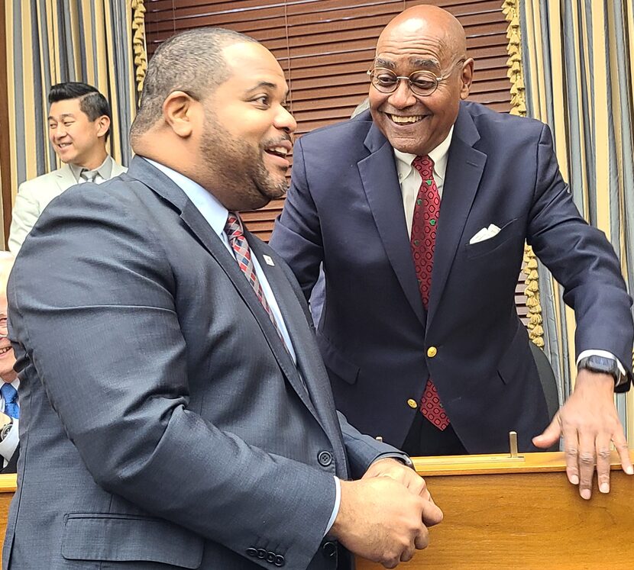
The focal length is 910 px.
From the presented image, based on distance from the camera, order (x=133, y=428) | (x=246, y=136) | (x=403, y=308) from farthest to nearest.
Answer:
(x=403, y=308) → (x=246, y=136) → (x=133, y=428)

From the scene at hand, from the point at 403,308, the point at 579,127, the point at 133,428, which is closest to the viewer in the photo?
the point at 133,428

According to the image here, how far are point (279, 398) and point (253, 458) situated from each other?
0.45 feet

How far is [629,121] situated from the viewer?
359cm

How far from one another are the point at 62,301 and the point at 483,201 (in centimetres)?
123

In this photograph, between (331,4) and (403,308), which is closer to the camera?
(403,308)

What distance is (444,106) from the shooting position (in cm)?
208

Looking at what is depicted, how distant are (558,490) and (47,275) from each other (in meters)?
0.92

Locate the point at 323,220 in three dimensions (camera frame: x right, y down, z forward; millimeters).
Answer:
(16, -154, 2186)

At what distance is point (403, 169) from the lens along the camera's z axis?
2.21m

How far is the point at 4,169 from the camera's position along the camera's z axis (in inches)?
169

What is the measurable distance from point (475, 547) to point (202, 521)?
0.59 m

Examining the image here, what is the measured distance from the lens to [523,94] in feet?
12.3

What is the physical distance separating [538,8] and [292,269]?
2073 mm

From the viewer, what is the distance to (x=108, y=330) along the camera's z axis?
45.6 inches

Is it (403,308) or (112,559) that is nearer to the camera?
(112,559)

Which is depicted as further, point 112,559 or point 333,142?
point 333,142

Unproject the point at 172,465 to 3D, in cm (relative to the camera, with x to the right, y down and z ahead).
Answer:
(-18, 23, 114)

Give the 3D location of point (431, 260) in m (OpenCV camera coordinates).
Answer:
(0.27, -0.06, 2.14)

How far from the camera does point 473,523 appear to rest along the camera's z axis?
1.56 m

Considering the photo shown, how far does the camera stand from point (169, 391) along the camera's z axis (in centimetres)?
117

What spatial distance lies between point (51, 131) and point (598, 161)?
2.35 meters

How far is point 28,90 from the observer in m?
4.24
